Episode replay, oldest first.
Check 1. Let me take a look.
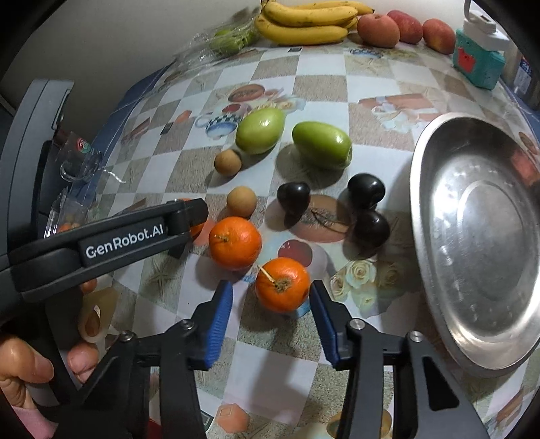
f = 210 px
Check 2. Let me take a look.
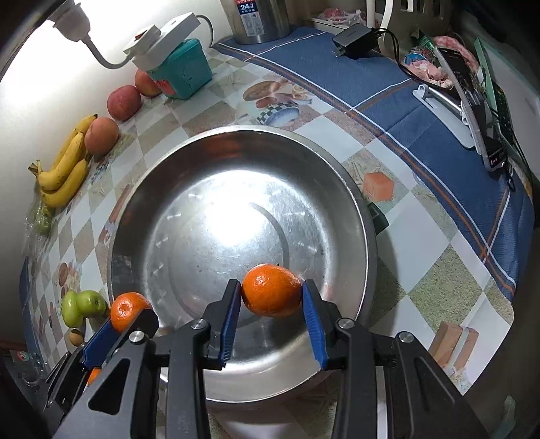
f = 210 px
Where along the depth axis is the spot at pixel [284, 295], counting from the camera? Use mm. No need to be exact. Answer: Roughly 111mm.
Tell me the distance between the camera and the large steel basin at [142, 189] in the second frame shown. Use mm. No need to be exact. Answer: Roughly 181mm.
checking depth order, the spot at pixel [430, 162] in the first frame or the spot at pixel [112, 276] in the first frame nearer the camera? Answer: The spot at pixel [430, 162] in the first frame.
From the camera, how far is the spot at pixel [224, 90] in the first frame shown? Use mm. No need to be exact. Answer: Roughly 251mm.
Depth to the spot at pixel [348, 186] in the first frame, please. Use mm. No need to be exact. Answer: Roughly 146mm.
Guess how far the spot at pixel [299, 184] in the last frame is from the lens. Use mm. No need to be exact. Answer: Roughly 174mm.
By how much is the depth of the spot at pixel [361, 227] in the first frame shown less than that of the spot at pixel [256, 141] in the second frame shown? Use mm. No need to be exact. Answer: 47mm.
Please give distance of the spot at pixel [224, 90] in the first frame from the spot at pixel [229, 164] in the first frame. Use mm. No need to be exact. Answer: Roughly 168mm.
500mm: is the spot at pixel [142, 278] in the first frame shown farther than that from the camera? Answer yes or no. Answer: No.
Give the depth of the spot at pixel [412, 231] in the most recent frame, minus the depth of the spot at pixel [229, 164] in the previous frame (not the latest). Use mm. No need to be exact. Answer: -32mm.
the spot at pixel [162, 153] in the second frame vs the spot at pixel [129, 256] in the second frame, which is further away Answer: The spot at pixel [162, 153] in the second frame.
